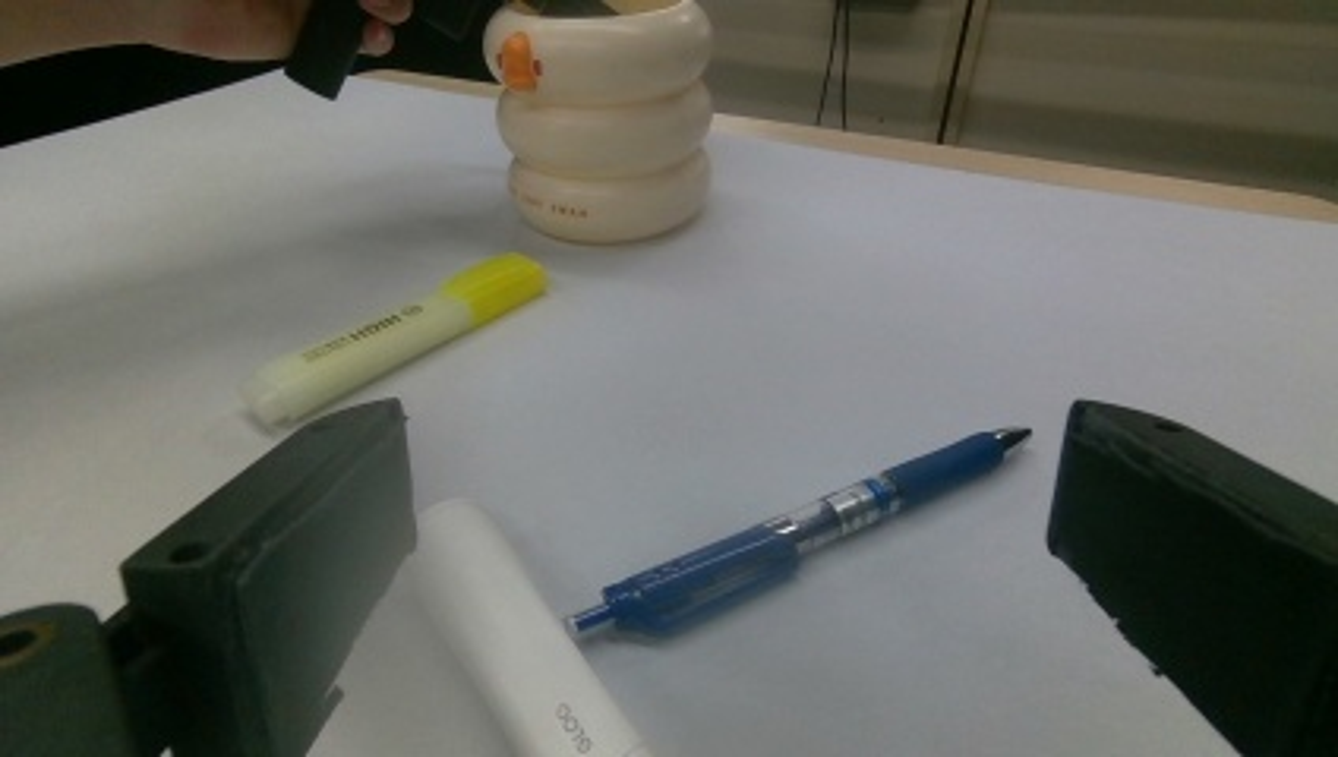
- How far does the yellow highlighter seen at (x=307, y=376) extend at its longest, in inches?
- ~4.6 in.
